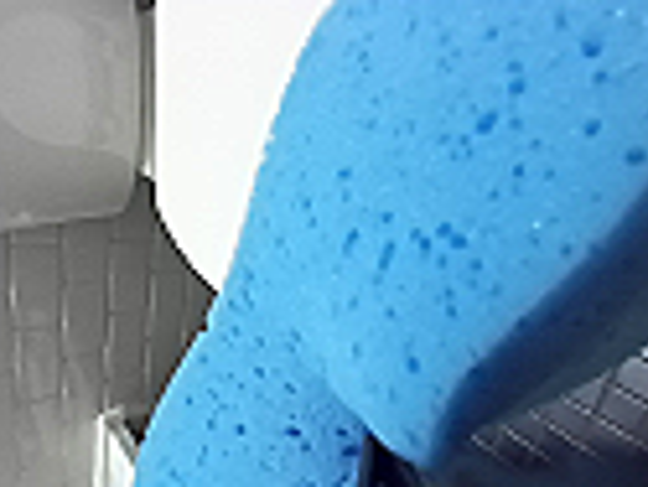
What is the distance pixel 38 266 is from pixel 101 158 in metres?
0.304

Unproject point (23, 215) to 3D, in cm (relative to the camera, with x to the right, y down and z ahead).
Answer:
(-39.7, -3.8, 59.7)

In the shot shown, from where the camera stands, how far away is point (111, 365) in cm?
94.2

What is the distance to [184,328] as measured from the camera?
1.029 meters

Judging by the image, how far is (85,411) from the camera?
94.3 cm

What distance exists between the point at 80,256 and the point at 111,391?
0.326 m

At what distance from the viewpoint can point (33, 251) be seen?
76.9 cm

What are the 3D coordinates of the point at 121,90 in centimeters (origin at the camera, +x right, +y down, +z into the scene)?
(-26.6, -20.1, 59.6)

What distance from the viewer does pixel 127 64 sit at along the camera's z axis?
0.591 meters

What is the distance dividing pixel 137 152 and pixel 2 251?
1.042 feet

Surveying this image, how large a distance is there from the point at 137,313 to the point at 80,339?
4.49 inches

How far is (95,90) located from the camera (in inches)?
22.77

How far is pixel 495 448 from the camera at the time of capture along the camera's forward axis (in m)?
0.706

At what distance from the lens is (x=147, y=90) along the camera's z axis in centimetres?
61.9

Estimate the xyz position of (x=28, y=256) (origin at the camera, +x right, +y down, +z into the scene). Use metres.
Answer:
(-0.502, 0.022, 0.767)

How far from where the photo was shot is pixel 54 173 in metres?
0.588

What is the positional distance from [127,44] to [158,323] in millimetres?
596
